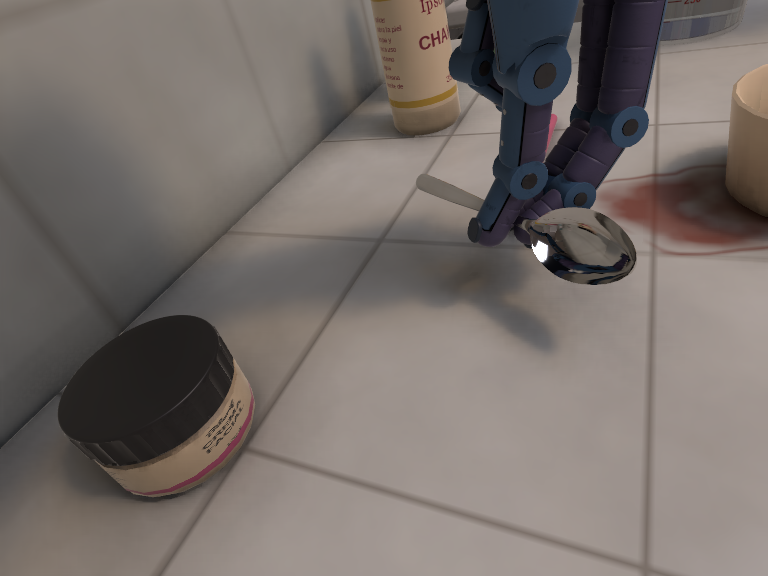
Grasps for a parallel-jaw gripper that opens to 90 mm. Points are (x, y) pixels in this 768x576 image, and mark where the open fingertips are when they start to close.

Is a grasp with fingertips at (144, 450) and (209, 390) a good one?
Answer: No

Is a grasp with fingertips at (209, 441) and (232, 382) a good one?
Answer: No

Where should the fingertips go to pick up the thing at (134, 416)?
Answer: [[79, 493], [259, 354]]

